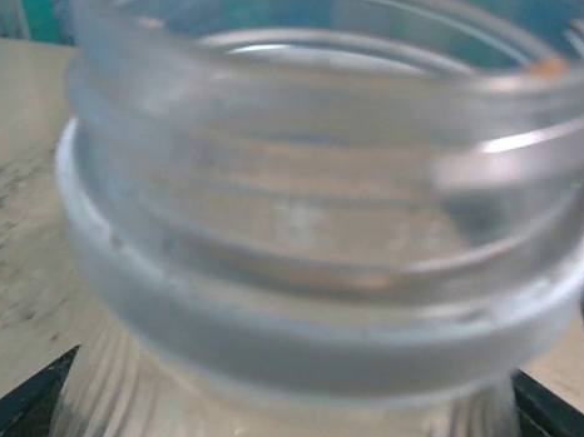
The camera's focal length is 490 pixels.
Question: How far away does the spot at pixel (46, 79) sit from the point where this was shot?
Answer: ~553 mm

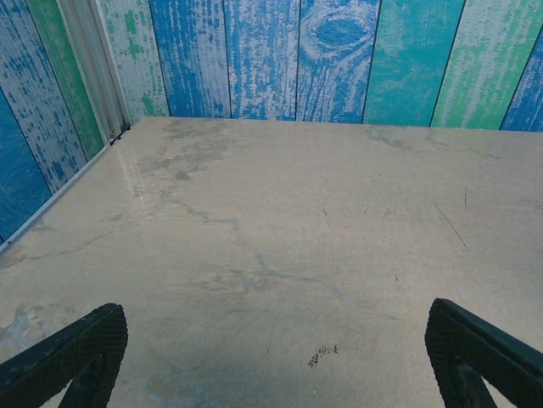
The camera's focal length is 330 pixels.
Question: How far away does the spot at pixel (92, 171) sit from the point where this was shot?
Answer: ~365 mm

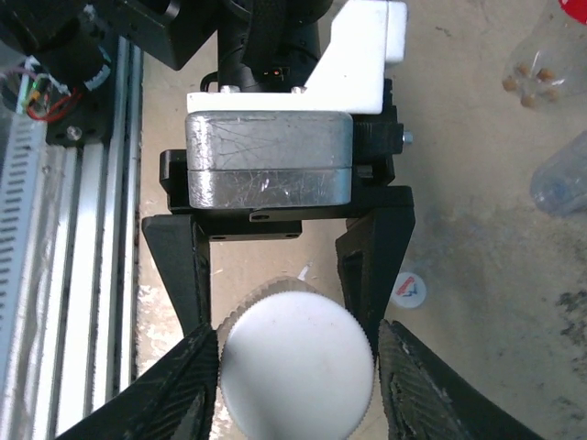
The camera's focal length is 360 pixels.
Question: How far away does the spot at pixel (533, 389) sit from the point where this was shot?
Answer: ~291 mm

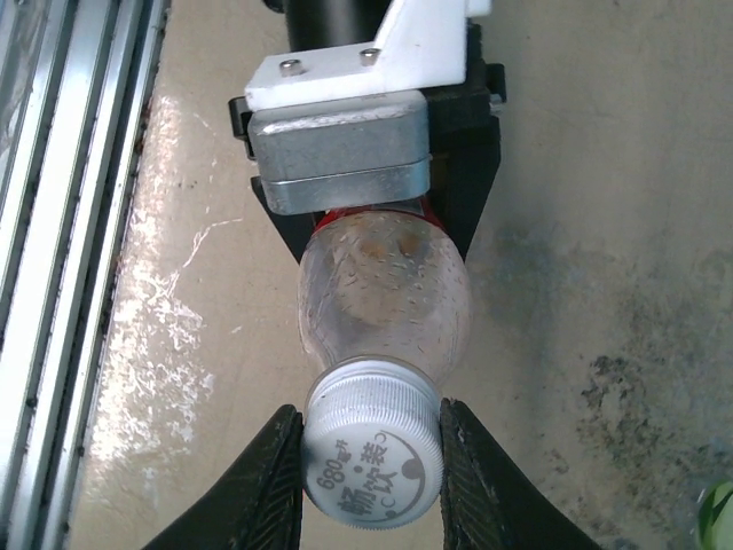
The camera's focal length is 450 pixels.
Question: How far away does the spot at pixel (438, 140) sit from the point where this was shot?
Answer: ~159 mm

